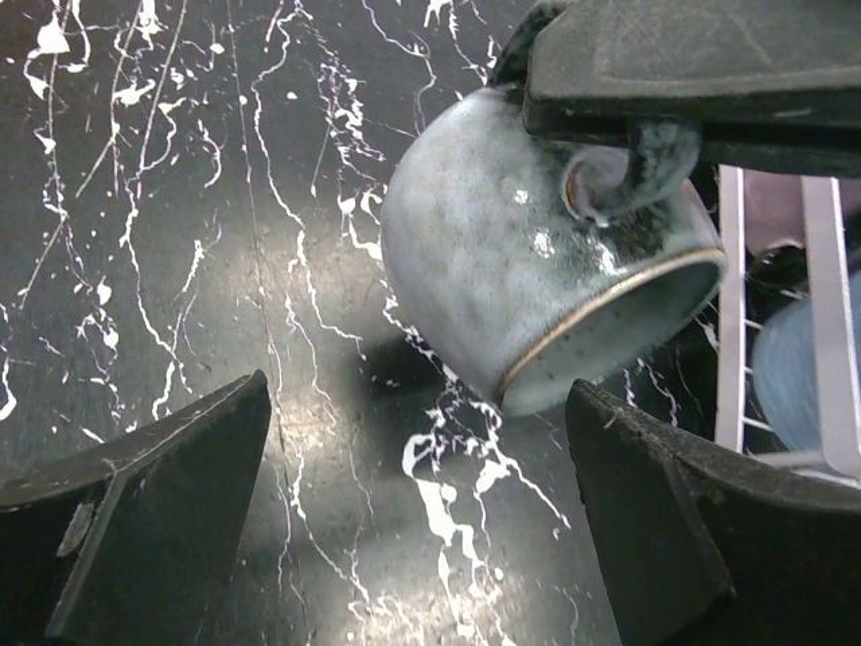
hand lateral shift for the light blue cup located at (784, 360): 16.3 cm to the right
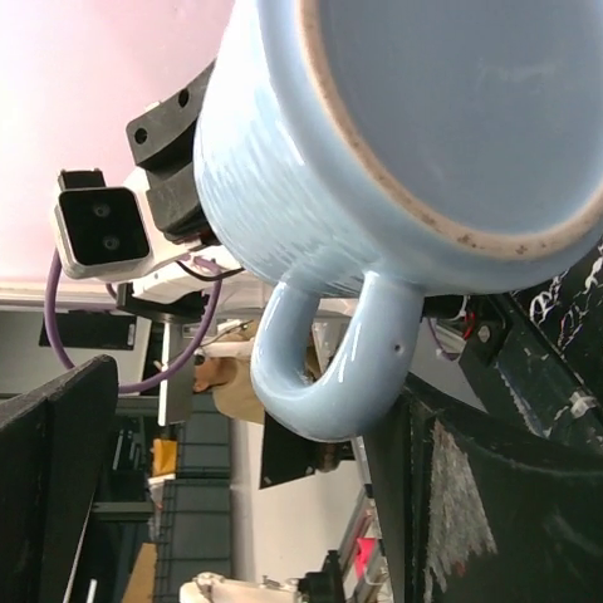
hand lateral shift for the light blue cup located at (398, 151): 3.3 cm to the right
